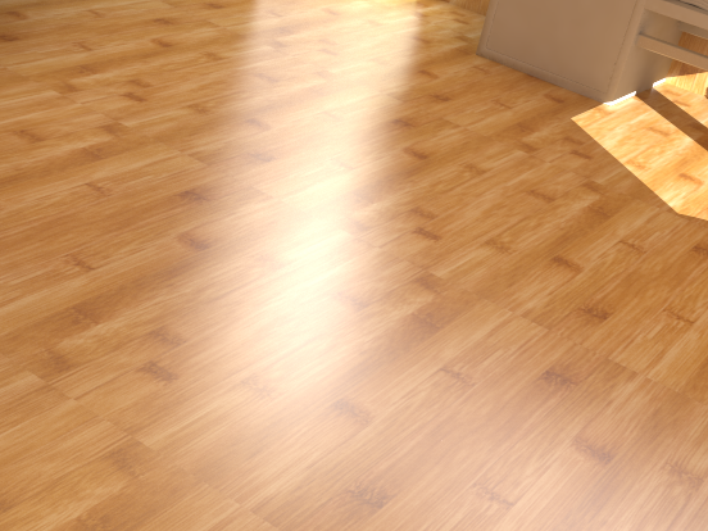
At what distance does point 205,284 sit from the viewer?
200 centimetres

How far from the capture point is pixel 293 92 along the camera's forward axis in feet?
9.87

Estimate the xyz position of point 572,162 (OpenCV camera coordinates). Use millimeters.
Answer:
(569, -267, 2988)

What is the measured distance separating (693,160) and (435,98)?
29.2 inches

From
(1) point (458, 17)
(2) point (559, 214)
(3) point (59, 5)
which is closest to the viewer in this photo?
(2) point (559, 214)

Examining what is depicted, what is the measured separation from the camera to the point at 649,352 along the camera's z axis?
6.99 feet

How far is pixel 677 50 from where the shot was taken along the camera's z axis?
134 inches

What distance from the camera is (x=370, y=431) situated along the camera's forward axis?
1707mm

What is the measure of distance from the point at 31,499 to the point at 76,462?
0.10m

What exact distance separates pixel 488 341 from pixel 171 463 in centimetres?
71

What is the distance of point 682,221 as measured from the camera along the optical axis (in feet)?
9.10

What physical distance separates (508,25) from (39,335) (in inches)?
90.0

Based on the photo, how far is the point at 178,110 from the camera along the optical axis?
8.93 feet

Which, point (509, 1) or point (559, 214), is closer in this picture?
point (559, 214)

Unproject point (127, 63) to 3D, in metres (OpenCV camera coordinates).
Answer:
(-0.58, -0.52, 2.94)

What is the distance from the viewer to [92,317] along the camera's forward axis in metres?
1.83

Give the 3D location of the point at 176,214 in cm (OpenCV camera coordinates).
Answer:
(-35, -10, 222)

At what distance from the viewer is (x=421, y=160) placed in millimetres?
2765

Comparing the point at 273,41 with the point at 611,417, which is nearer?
the point at 611,417

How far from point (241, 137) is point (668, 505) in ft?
4.50

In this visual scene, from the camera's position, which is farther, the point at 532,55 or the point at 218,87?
the point at 532,55

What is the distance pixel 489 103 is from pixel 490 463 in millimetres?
1770

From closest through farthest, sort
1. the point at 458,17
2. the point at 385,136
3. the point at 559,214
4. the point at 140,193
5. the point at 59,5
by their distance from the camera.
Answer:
the point at 140,193, the point at 559,214, the point at 385,136, the point at 59,5, the point at 458,17
